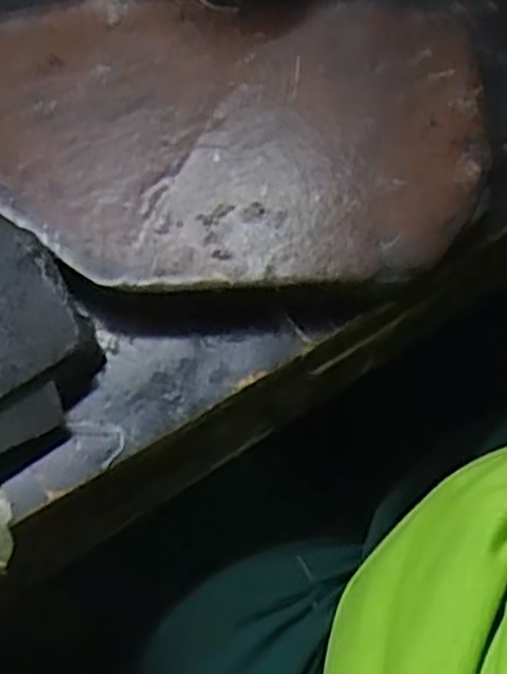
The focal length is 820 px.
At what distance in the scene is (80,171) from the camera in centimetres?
37.8

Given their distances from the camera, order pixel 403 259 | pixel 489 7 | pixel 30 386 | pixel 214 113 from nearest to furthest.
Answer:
1. pixel 30 386
2. pixel 403 259
3. pixel 214 113
4. pixel 489 7

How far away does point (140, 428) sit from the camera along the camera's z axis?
34.2cm

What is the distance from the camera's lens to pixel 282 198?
376 mm

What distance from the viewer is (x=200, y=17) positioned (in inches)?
16.76

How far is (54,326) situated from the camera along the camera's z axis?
1.096 ft

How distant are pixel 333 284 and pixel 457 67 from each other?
0.138 m

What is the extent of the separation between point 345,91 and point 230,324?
134 mm

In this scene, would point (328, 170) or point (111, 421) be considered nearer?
point (111, 421)

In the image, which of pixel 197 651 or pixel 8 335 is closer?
pixel 8 335

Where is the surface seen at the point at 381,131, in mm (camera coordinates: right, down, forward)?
(60, -95, 391)

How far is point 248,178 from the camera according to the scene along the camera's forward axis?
0.377m

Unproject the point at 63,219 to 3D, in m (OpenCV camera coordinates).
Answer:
(-0.084, -0.052, 0.366)

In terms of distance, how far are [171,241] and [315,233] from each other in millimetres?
64

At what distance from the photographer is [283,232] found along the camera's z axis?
36.9cm

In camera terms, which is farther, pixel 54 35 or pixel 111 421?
pixel 54 35

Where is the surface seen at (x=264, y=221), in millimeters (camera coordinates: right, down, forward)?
(5, -51, 370)

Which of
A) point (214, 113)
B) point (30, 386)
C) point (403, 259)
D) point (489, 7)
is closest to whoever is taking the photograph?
point (30, 386)

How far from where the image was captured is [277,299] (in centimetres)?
35.9

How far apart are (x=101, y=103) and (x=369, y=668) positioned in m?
0.282

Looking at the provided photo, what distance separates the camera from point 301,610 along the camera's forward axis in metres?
0.378

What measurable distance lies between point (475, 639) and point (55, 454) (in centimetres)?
18.0

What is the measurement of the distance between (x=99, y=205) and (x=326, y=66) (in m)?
0.137
